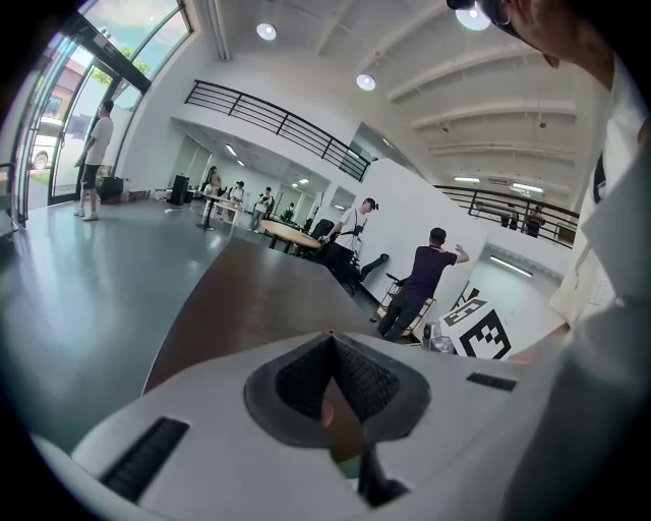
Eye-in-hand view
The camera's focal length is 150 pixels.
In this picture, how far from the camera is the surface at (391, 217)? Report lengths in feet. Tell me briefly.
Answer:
9.6 feet, roughly.
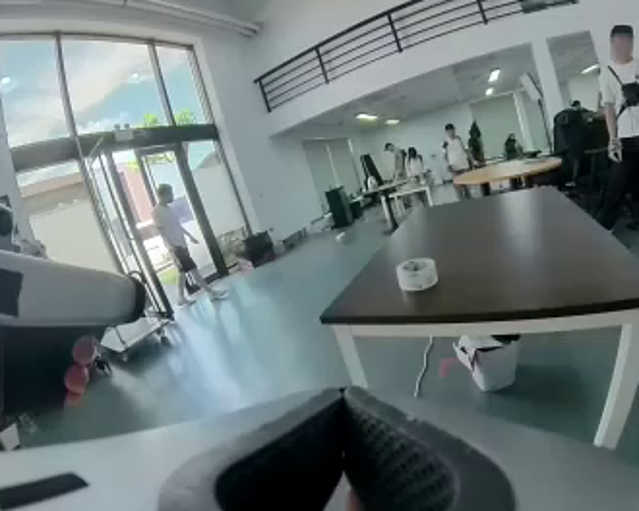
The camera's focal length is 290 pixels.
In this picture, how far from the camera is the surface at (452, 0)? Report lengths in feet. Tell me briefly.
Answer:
10.1 feet, roughly.
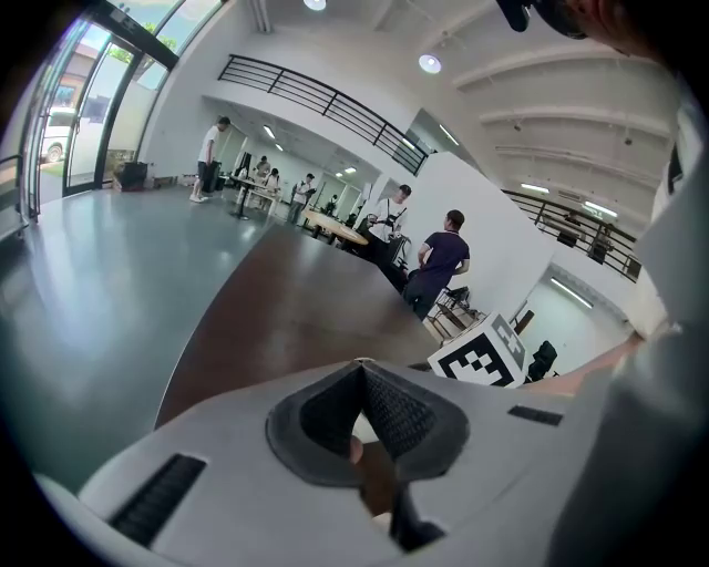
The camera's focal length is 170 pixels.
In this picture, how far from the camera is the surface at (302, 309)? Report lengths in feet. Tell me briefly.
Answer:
1.4 feet, roughly.
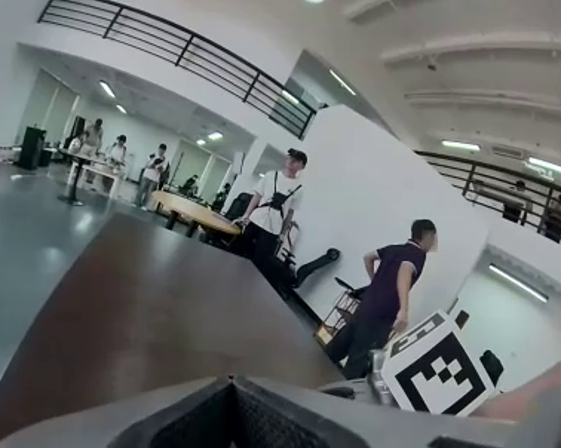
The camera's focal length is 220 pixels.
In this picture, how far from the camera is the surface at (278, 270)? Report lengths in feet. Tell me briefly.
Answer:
9.0 feet, roughly.
